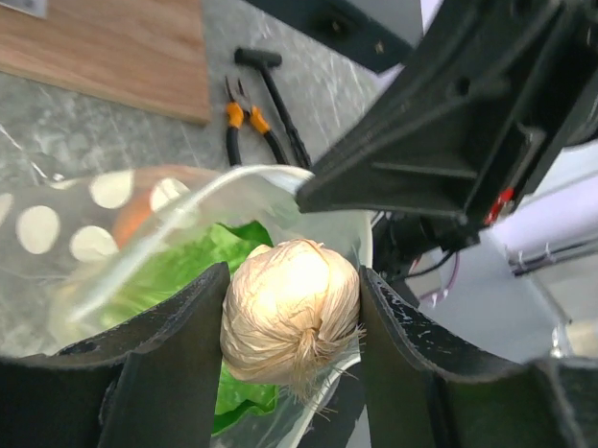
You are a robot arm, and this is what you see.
The surface at 338,158 is at a depth of 176 mm.
The range from the camera to the surface at 172,106 is 459 mm.
The depth of the surface at 304,298 is 119 mm.
The distance between the lens and the surface at 584,232 is 734 mm.
The surface at 509,344 is more remote from the camera than the surface at 98,95 by 284 mm.
The distance between the lens and the surface at 104,33 is 440 mm.
